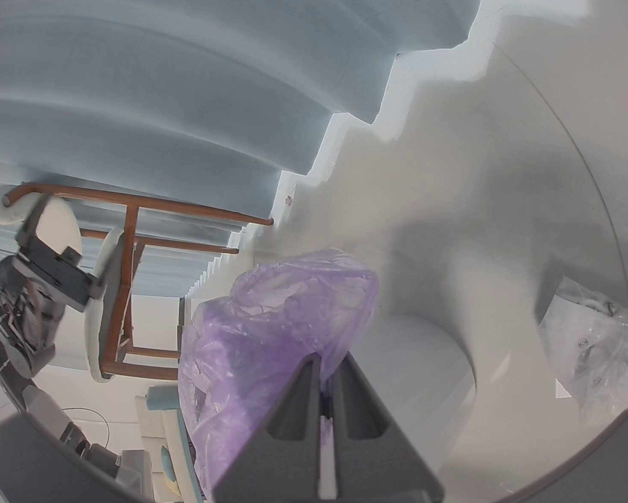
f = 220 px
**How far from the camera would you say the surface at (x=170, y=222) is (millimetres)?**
733 millimetres

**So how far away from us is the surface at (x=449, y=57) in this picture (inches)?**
8.4 inches

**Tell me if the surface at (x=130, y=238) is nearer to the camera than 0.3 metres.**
no

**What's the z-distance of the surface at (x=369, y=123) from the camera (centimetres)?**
32.0 centimetres

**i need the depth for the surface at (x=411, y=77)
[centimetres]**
27.2 centimetres

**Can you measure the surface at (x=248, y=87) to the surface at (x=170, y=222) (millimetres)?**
607 millimetres

